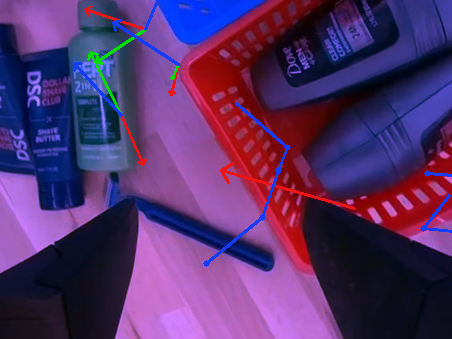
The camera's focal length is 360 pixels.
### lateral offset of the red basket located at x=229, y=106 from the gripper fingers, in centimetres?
right: 0.6 centimetres

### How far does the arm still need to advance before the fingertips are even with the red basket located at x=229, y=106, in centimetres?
7.7 centimetres

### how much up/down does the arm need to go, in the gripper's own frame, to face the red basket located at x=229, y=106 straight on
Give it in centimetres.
up: 1.8 centimetres

